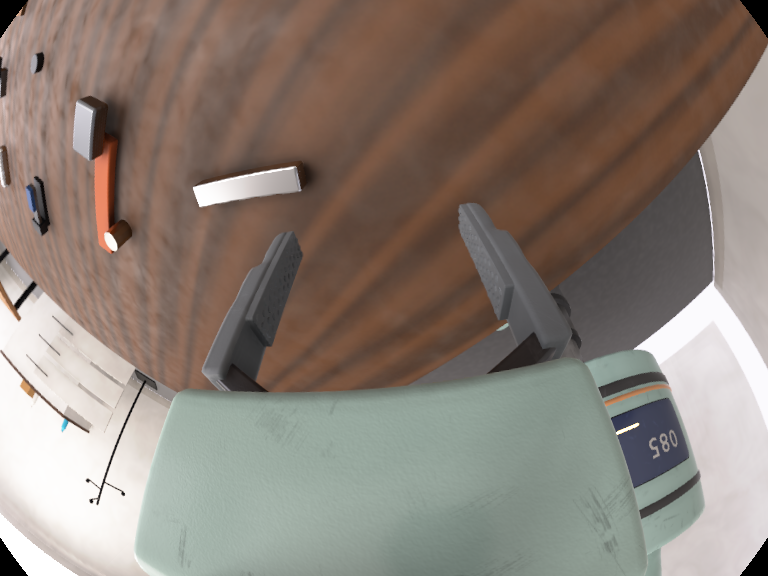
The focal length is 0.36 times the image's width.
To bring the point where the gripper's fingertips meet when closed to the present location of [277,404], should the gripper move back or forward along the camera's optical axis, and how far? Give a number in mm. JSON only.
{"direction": "back", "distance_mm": 89}

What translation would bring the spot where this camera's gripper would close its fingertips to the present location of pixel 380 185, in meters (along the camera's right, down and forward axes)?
(0.001, -0.045, 0.058)

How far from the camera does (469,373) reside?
1.723m

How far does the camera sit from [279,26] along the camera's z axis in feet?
0.365

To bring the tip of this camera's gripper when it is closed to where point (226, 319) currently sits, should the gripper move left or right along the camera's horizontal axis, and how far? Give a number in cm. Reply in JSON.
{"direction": "left", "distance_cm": 5.2}

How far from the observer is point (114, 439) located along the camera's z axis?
2.059 metres

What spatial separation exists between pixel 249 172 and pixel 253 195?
0.058ft

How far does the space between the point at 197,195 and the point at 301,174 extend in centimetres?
9.3

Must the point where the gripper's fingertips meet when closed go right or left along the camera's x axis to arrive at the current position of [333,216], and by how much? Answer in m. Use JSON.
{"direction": "left", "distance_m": 0.036}

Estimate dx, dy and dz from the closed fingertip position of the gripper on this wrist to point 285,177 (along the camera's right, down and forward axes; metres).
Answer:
(-0.064, -0.048, 0.039)

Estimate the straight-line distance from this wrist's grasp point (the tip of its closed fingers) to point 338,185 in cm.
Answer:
8.1

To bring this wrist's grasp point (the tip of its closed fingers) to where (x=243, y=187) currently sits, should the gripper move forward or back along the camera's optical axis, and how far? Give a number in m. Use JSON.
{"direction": "forward", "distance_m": 0.044}

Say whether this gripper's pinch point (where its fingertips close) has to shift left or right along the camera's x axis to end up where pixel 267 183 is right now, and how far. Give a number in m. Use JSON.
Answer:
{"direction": "left", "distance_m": 0.079}

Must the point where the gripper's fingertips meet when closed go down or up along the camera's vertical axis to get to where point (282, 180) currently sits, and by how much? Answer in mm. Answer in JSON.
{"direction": "up", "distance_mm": 46}

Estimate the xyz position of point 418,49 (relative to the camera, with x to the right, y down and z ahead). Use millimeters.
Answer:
(21, -146, 124)

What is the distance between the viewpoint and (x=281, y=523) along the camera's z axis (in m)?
0.027

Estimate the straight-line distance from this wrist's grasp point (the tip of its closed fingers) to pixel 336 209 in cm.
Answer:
8.5

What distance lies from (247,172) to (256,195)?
1.9cm

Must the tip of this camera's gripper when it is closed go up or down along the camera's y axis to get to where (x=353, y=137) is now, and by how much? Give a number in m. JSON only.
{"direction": "up", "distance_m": 0.073}

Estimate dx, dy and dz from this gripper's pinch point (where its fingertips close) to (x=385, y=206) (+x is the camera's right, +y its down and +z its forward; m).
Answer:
(0.005, -0.033, 0.069)
